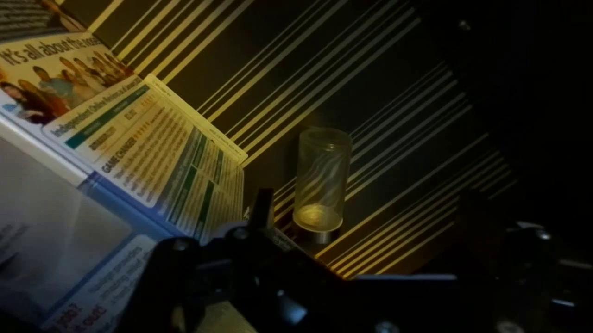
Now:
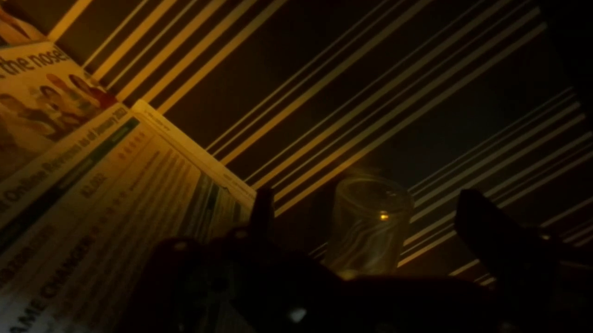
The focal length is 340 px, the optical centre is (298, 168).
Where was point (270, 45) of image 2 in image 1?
[241, 32]
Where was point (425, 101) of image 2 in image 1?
[351, 69]
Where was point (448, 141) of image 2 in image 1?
[370, 98]
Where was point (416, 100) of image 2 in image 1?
[344, 69]
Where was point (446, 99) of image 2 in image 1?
[365, 68]
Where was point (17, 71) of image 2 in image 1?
[78, 47]
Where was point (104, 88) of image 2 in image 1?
[126, 64]
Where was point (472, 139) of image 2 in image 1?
[387, 96]
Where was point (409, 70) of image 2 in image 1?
[337, 47]
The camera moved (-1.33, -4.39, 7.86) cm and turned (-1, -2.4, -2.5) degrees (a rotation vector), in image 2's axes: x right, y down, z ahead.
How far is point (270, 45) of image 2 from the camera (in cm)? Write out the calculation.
Same point in image 1: (241, 32)
Lens distortion: small
With the camera's turn undone = (241, 32) rotated by (1, 2.4, 2.5) degrees = (261, 24)
Parallax in y = 24 - 45 = -21 px
Pixels from centre = 24 - 168 = -144 px
Depth = (focal length · move down - pixels from centre · move ahead) / parallax = (340 · (-4.39) - (-144) · 7.86) / (-21) = (-1492.6 - (-1131.84)) / (-21) = -360.76 / (-21) = 17.2 cm
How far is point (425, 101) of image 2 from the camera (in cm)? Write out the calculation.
Same point in image 1: (351, 69)
Lens distortion: small
With the camera's turn undone = (351, 69) rotated by (1, 2.4, 2.5) degrees = (370, 64)
Parallax in x = 370 - 425 = -55 px
Pixels from centre = 370 - 298 = 72 px
Depth = (focal length · move right - pixels from centre · move ahead) / parallax = (340 · (-1.33) - 72 · 7.86) / (-55) = (-452.2 - 565.92) / (-55) = -1018.12 / (-55) = 18.5 cm
